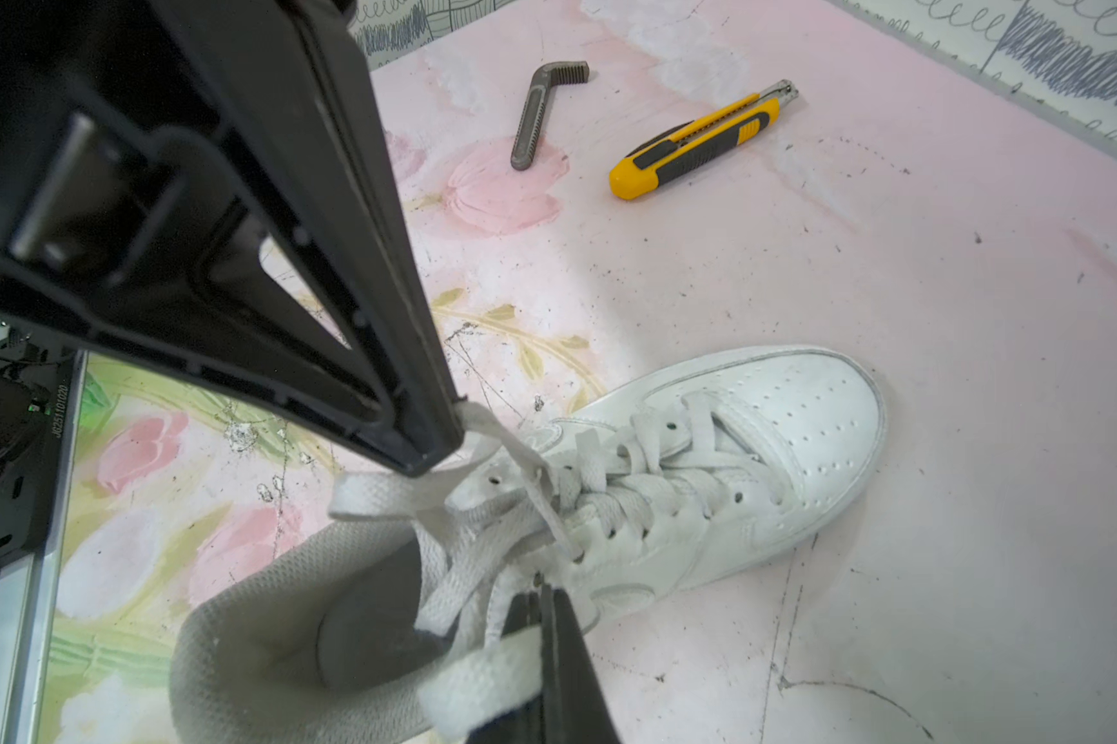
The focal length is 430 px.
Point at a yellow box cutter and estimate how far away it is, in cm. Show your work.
Pixel: (697, 141)
Opposite edges: (610, 185), (796, 90)
Size in the image = √((796 - 610)² + (185 - 90)²) = 209 px
Real size ≈ 15.9 cm
Distance = focal length · real size / size in the image = 430 · 15.9 / 209 = 32.7 cm
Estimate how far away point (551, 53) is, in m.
0.428
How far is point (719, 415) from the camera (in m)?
0.176
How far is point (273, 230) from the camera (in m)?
0.066
